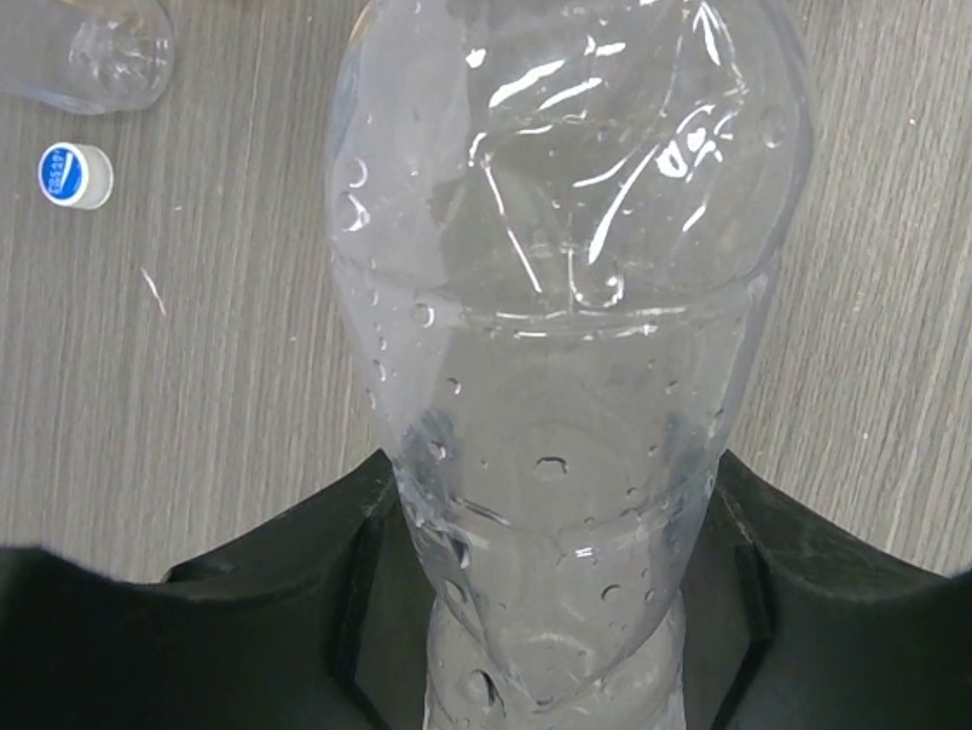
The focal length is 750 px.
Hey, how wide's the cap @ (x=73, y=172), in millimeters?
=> about 33 mm
